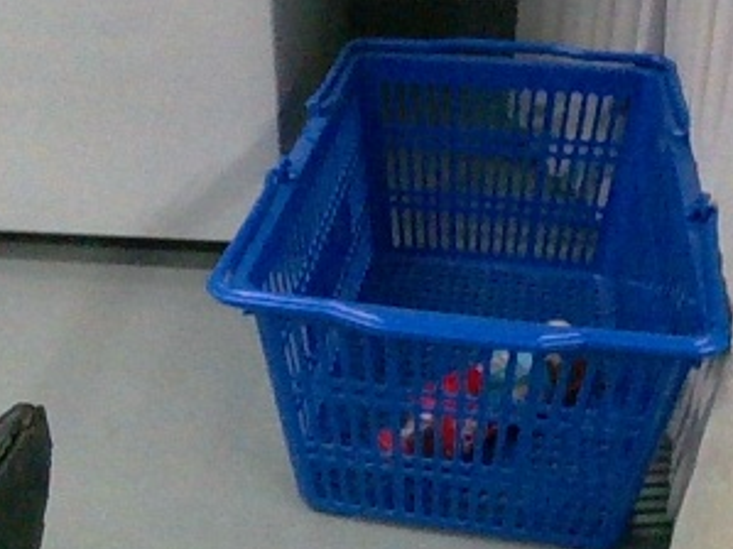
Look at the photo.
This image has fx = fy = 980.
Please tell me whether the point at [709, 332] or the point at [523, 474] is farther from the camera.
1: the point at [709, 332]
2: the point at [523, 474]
2
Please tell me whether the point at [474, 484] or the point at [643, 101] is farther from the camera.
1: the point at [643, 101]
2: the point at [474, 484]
1
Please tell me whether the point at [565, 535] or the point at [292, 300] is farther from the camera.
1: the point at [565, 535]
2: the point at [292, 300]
1
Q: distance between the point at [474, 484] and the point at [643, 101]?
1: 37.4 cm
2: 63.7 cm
1
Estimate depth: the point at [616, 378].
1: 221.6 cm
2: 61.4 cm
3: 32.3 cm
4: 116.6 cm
2
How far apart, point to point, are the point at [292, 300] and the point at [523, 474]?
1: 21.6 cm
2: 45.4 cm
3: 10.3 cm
1
